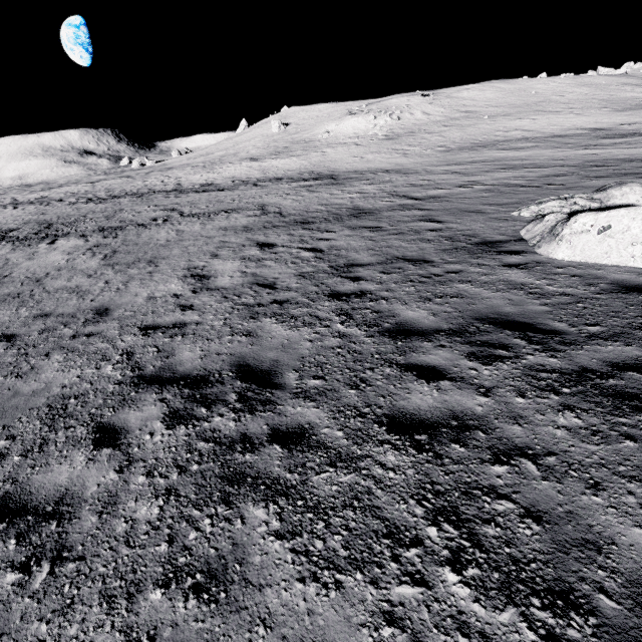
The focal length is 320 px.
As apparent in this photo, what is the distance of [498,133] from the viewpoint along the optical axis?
36.3 meters

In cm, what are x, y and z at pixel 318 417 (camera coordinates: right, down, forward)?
(-3, 113, 374)

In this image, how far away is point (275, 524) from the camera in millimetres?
2658

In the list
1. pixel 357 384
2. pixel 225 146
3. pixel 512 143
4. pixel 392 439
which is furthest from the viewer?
pixel 225 146

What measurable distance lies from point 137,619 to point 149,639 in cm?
18

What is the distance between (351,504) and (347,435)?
774 millimetres

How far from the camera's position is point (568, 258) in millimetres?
7211

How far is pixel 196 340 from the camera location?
20.0 feet

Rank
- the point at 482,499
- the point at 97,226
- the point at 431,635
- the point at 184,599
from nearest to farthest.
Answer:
the point at 431,635
the point at 184,599
the point at 482,499
the point at 97,226

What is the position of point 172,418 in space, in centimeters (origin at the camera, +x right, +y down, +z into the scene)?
(-191, 126, 412)

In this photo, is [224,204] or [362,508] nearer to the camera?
[362,508]

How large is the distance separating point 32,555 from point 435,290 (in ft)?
22.3

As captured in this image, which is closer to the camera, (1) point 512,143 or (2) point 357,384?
(2) point 357,384

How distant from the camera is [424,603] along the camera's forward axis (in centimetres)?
204

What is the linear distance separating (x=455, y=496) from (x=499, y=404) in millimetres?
1323

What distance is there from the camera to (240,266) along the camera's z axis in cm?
1007

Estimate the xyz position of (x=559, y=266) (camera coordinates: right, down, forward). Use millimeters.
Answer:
(5187, -1190, 6988)

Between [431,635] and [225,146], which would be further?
[225,146]

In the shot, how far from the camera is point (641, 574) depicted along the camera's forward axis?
202cm

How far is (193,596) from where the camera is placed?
7.45 ft

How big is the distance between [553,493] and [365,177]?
2645cm

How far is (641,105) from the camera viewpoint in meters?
38.1

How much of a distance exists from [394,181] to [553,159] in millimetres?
11105
